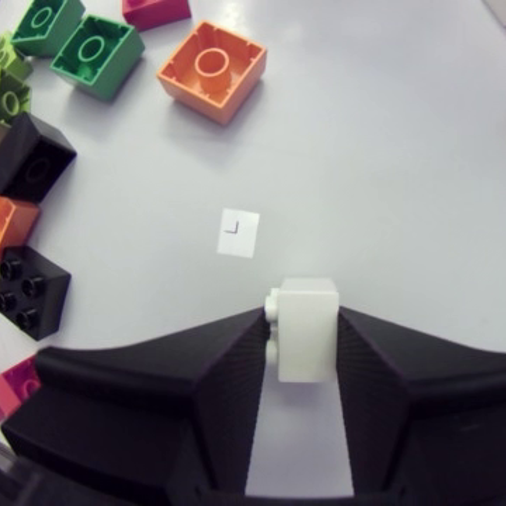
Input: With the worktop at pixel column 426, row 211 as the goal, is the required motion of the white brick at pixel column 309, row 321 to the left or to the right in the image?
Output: right
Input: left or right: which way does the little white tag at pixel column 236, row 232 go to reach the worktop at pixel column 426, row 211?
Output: right
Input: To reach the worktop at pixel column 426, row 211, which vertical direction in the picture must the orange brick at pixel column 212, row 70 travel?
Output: down
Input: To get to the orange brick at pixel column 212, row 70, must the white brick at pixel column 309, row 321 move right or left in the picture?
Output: left
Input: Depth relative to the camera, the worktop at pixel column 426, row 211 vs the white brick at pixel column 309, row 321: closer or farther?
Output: farther
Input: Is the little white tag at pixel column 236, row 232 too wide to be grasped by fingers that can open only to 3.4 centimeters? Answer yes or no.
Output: no
